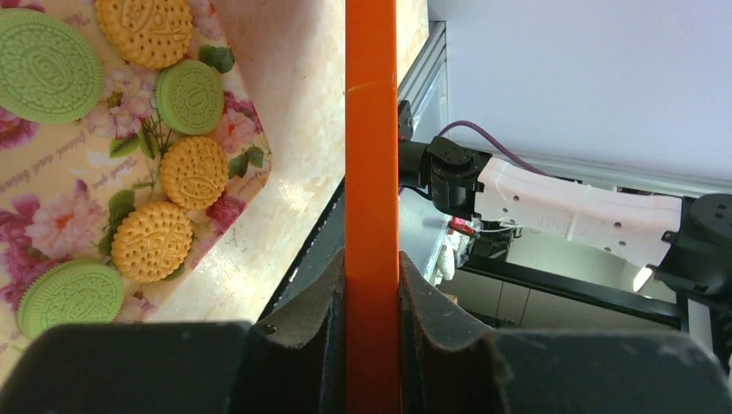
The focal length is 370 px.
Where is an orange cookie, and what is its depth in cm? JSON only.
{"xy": [154, 237], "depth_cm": 21.4}
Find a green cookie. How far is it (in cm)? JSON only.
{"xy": [189, 90], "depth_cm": 21.9}
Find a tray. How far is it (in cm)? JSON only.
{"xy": [79, 166], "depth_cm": 17.9}
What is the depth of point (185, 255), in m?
0.237
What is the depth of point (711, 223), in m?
0.327
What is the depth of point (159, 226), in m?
0.215
